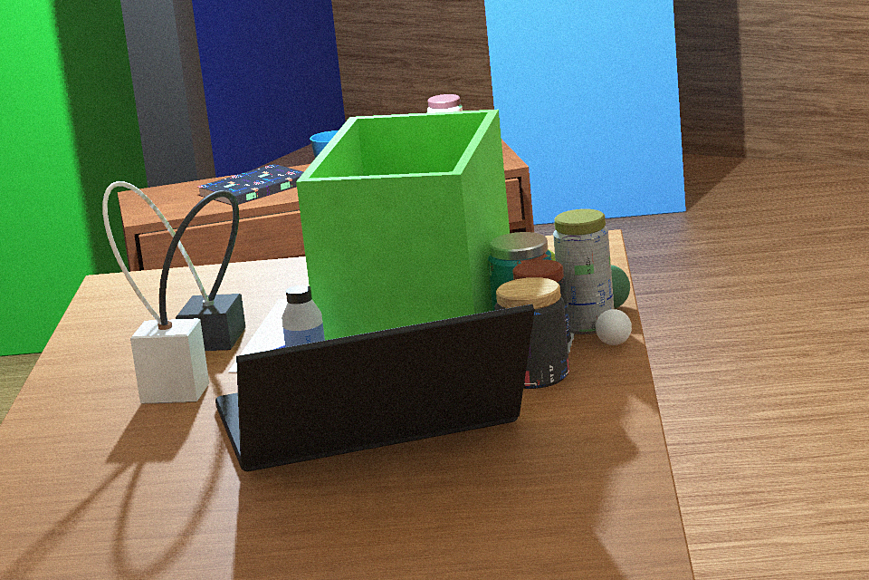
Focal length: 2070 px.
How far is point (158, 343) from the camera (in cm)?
240.5
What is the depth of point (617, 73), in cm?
535.2
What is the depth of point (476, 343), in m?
2.14
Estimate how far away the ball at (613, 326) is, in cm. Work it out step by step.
Actual size ~ 4.2 cm
Opposite edges: (613, 309), (613, 344)
Size in pixels = 344 - 309 = 35 px
Distance from the camera = focal length * actual size / size in pixels = 2070 * 4.2 / 35 = 248.4 cm
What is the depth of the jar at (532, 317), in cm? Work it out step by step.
Actual size ~ 12.7 cm
Opposite edges: (522, 278), (550, 385)
Size in pixels = sqrt((550 - 522)**2 + (385 - 278)**2) = 111 px
Distance from the camera = focal length * actual size / size in pixels = 2070 * 12.7 / 111 = 236.8 cm
